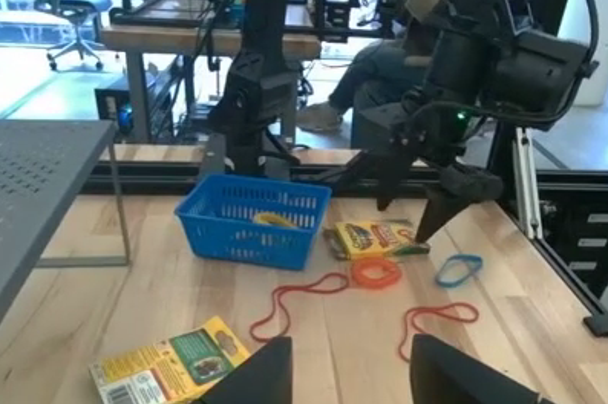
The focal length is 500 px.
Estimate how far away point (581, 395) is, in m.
0.41
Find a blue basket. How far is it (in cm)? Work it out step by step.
Position in the image: (228, 198)
Edges: (176, 211), (317, 229)
Size in the image = sqrt((317 - 176)^2 + (229 - 211)^2) = 142 px
Real size: about 16.5 cm
Depth = focal length * real size / size in the image = 500 * 16.5 / 142 = 58.1 cm
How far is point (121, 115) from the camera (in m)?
2.32
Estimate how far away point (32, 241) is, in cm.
27.8
